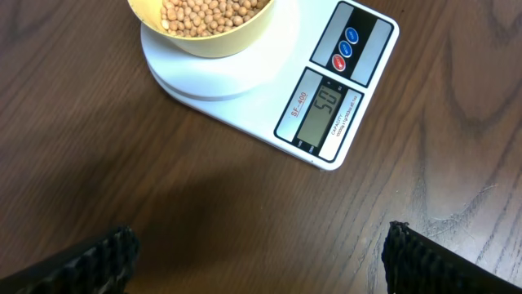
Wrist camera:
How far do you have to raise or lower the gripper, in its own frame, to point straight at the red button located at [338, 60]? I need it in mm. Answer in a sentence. The up/down offset of the red button located at [338, 60] from the tool axis, in the tool frame, is 39 millimetres up.
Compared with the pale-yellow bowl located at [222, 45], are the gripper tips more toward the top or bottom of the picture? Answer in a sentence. The gripper tips are closer to the bottom edge than the pale-yellow bowl located at [222, 45].
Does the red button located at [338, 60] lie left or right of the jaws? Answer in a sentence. The red button located at [338, 60] lies to the gripper's right.
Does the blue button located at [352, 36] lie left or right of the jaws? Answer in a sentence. The blue button located at [352, 36] lies to the gripper's right.
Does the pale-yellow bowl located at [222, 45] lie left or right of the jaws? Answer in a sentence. The pale-yellow bowl located at [222, 45] lies to the gripper's left.
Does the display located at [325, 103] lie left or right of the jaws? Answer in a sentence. The display located at [325, 103] lies to the gripper's right.
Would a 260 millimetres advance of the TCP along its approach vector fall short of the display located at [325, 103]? No
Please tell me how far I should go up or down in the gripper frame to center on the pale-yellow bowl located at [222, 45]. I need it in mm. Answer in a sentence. In the gripper's frame, the pale-yellow bowl located at [222, 45] sits relative to its pointing line, up or down, at 54 millimetres up.
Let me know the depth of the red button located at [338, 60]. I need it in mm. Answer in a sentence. Along the camera's viewing axis, the red button located at [338, 60] is 230 millimetres out.
